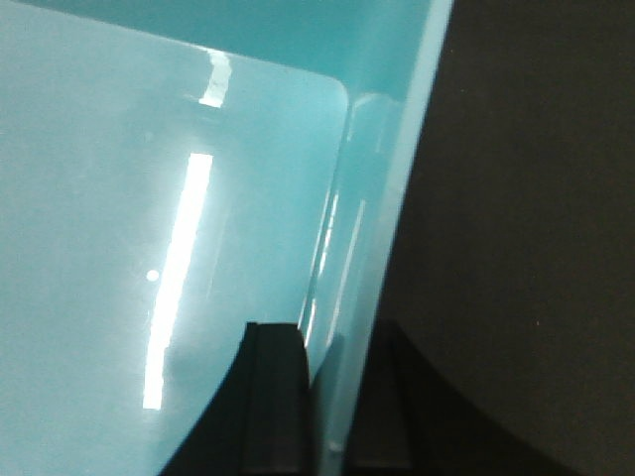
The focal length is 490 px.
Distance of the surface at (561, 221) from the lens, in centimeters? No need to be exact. about 39 centimeters
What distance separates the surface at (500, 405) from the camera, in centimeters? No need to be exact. about 36 centimeters
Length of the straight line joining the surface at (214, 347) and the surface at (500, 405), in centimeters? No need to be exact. about 27 centimeters
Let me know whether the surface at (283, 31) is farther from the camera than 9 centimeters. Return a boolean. true
